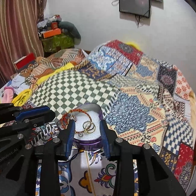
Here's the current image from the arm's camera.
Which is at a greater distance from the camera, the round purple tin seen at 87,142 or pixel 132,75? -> Pixel 132,75 is more distant.
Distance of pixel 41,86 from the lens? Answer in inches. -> Roughly 11.6 inches.
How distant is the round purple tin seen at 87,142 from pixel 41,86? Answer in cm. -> Close to 27.4 centimetres.
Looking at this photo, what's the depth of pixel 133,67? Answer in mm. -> Approximately 498 millimetres.
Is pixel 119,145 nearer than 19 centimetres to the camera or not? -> yes
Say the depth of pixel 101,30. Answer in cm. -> The depth is 115.8 centimetres.
